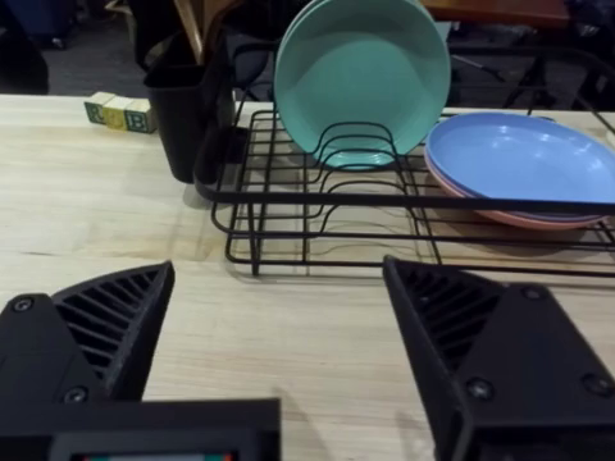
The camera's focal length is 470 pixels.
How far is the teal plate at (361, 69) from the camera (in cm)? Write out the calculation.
Actual size ≈ 17.6 cm
Edges: (274, 85), (449, 85)
Size in the image = 449 - 274 = 175 px
Depth = focal length * actual size / size in the image = 470 * 17.6 / 175 = 47.3 cm
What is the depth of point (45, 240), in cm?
42.9
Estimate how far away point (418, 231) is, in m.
0.438
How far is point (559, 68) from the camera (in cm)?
271.6
